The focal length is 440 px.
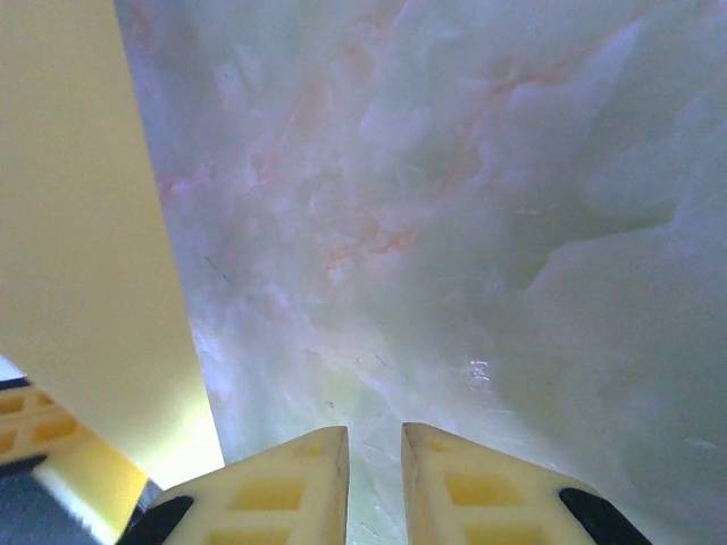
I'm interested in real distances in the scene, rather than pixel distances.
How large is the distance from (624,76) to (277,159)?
0.292ft

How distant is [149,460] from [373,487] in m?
0.070

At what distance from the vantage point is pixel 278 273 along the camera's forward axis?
5.66 inches

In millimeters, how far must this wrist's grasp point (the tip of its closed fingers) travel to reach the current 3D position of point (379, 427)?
38

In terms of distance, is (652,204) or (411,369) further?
(411,369)

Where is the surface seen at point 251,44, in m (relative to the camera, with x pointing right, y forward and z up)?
(-0.031, 0.120, 0.062)

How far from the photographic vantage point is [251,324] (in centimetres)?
16.7

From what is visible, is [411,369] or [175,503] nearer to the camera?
[175,503]

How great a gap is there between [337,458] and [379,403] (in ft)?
0.171

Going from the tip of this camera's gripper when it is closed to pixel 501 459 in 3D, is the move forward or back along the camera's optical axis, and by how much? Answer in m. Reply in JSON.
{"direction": "back", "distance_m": 0.019}

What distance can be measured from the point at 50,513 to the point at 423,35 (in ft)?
0.460

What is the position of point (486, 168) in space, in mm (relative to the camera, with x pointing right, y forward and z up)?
(23, 84, 20)

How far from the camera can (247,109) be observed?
13.0 cm

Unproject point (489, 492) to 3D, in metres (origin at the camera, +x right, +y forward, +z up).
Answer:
(0.020, 0.072, -0.036)

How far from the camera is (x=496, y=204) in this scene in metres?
0.084

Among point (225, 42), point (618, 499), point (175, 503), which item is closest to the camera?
point (175, 503)

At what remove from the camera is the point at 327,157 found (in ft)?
0.369

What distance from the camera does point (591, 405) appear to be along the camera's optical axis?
0.083 m

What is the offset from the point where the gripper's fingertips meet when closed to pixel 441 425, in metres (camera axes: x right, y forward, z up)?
(0.017, 0.020, -0.002)

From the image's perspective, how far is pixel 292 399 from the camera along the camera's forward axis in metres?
0.163

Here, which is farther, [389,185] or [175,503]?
[389,185]

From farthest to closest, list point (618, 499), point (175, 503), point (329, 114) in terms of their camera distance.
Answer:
point (329, 114), point (618, 499), point (175, 503)

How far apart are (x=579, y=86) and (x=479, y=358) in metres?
0.057

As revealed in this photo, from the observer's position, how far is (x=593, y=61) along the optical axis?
2.62 inches

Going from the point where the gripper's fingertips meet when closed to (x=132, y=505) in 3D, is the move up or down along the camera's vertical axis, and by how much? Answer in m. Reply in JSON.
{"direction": "down", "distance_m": 0.030}

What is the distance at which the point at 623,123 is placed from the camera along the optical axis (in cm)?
6.6

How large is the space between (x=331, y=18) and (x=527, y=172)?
2.26 inches
